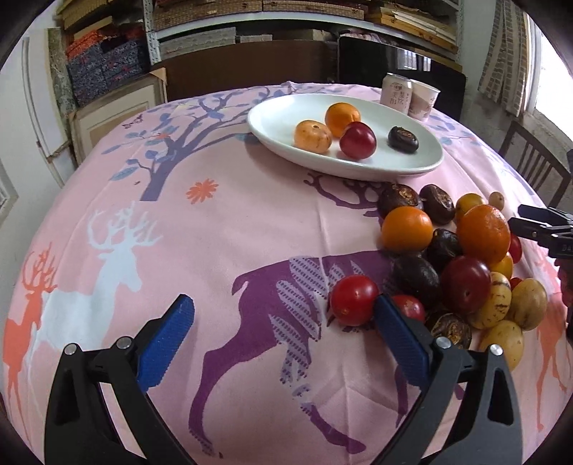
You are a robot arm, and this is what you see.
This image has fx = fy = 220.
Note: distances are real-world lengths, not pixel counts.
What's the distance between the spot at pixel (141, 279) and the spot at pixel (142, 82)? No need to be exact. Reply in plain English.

Estimated: 1.13 m.

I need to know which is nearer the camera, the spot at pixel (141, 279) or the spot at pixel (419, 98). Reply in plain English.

The spot at pixel (141, 279) is in front.

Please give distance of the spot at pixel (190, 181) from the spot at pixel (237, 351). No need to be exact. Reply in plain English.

Looks like 0.17 m.

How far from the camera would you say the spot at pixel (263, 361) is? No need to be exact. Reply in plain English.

Maybe 0.11 m.

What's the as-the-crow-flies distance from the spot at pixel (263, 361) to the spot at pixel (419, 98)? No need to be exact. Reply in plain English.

Best guess: 0.51 m.

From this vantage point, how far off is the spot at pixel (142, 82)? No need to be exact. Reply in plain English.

It's 0.71 m away.

